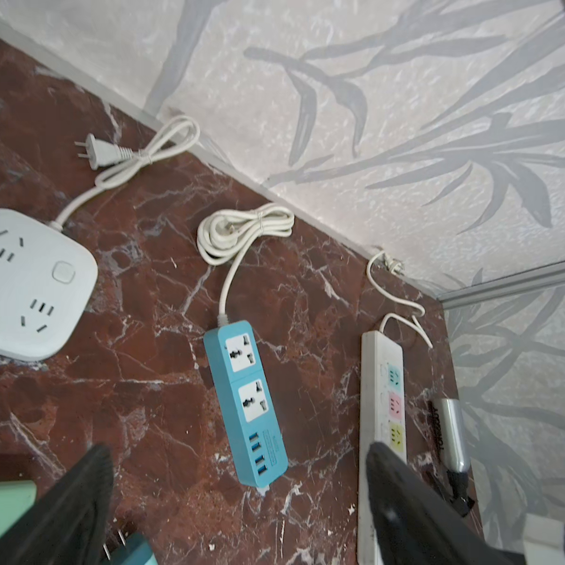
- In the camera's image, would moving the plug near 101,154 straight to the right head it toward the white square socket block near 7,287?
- no
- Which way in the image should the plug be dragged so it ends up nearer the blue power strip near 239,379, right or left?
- right
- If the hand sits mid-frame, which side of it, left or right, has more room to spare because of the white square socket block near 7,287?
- right
